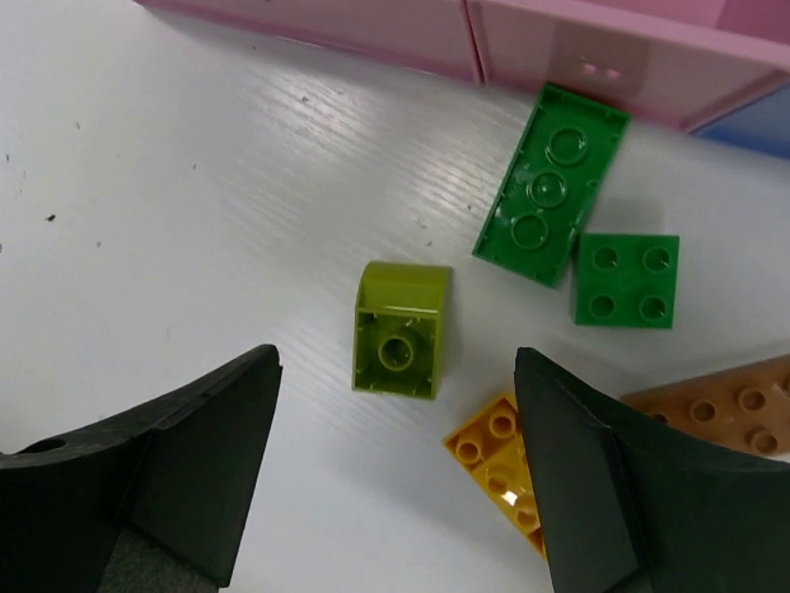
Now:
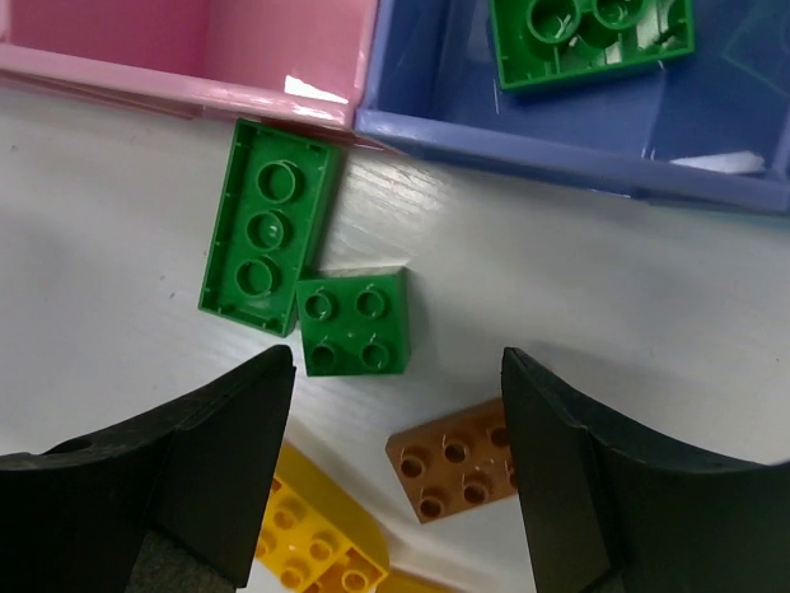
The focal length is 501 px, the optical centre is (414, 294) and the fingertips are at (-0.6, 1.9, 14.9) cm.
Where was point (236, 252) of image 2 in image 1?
[514, 206]
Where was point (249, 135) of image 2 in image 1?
[550, 100]
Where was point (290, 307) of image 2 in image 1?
[564, 260]
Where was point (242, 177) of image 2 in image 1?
[530, 138]
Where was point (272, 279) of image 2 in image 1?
[547, 233]
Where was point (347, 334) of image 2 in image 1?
[629, 286]
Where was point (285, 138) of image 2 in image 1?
[585, 105]
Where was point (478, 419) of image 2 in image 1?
[733, 381]
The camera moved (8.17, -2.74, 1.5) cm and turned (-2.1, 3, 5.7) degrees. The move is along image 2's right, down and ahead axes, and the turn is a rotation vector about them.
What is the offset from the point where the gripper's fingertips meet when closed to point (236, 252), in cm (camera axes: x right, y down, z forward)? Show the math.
Match in image 1: (514, 206)
Lens distortion: small
With the camera's turn undone = (514, 206) rotated by (2.1, -3, -5.7) degrees = (478, 180)
Disparity in x = 478 - 236 = 242 px
Pixels from centre = 478 - 414 = 64 px
Depth = (focal length * move right - pixels from centre * move ahead) / disparity = (501 * 8.17 - 64 * 1.5) / 242 = (4093.17 - 96) / 242 = 3997.17 / 242 = 16.5 cm
Right of the camera = (x - centre x) * depth / focal length = (236 - 414) * 16.5 / 501 = -5.9 cm
Down from the camera = (y - centre y) * depth / focal length = (252 - 294) * 16.5 / 501 = -1.4 cm
Offset = (right, down, depth) - fingertips = (-5.9, -1.4, 16.5) - (-0.6, 1.9, 14.9) = (-5.3, -3.3, 1.6) cm
Would the fingertips close on that exact spot? no
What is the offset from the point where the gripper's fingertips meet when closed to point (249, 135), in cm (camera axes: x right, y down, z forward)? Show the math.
Match in image 1: (550, 100)
Lens distortion: small
With the camera's turn undone = (550, 100) rotated by (2.1, -3, -5.7) degrees = (503, 70)
Disparity in x = 503 - 249 = 254 px
Pixels from centre = 503 - 414 = 89 px
Depth = (focal length * move right - pixels from centre * move ahead) / disparity = (501 * 8.17 - 89 * 1.5) / 254 = (4093.17 - 133.5) / 254 = 3959.67 / 254 = 15.6 cm
Right of the camera = (x - centre x) * depth / focal length = (249 - 414) * 15.6 / 501 = -5.1 cm
Down from the camera = (y - centre y) * depth / focal length = (135 - 294) * 15.6 / 501 = -5.0 cm
Offset = (right, down, depth) - fingertips = (-5.1, -5.0, 15.6) - (-0.6, 1.9, 14.9) = (-4.5, -6.9, 0.7) cm
Would the fingertips close on that exact spot? no
